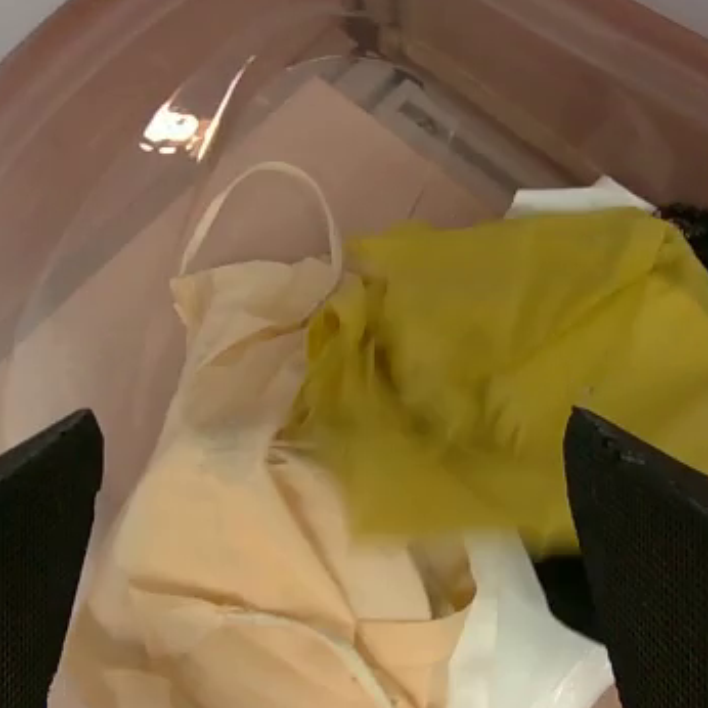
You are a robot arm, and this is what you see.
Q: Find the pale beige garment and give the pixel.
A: (260,602)
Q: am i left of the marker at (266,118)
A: I don't see the marker anywhere in the frame.
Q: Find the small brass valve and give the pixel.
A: This image doesn't seem to have a small brass valve in it.
